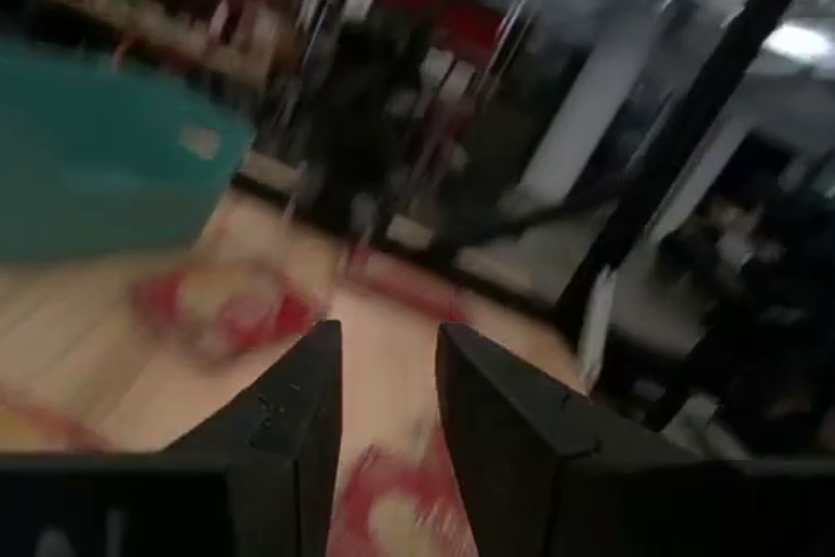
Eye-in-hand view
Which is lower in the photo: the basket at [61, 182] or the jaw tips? the jaw tips
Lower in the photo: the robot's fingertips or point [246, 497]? point [246, 497]
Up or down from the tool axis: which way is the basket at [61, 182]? down
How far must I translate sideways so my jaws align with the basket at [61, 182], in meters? left 0.21
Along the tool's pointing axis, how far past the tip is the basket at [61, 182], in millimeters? 280
